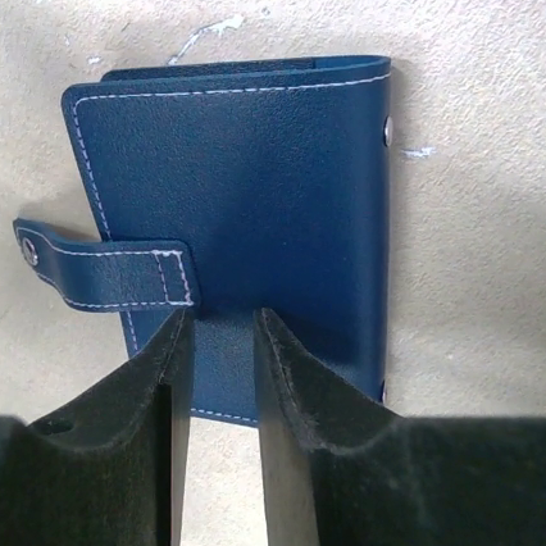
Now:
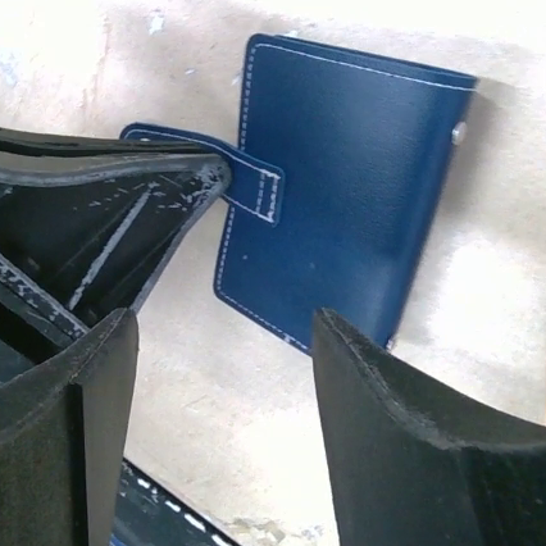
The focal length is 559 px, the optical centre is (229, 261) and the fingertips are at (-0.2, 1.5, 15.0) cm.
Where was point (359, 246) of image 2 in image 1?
[312, 310]
